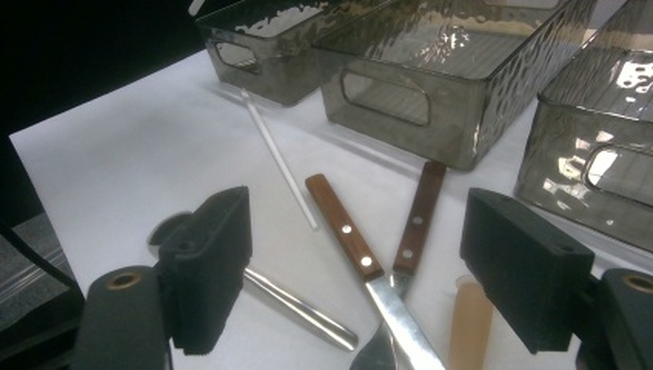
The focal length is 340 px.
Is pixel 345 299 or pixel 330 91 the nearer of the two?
pixel 345 299

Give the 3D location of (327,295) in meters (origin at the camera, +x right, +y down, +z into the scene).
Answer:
(0.001, 0.065, 0.199)

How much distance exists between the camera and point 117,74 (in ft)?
3.00

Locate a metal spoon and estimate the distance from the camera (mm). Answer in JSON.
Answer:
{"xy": [298, 306], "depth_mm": 196}

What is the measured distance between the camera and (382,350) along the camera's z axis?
16.6cm

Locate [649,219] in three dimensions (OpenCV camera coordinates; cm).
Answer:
(16.8, 1.8, 17.3)

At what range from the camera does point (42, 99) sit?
3.010 ft

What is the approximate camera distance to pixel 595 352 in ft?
0.21

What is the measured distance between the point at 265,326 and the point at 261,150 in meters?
0.17

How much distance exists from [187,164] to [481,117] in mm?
257

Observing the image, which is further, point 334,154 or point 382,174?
point 334,154

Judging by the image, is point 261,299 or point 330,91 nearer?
point 261,299

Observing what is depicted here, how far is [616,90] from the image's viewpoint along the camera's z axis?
11.66 inches

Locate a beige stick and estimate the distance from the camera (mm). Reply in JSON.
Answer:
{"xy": [470, 324], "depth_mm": 159}

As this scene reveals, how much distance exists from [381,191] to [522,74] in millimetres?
137

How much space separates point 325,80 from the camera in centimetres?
29.8

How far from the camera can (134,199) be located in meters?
0.29

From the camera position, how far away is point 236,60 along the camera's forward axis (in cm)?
38.3

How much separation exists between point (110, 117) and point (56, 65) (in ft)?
2.23
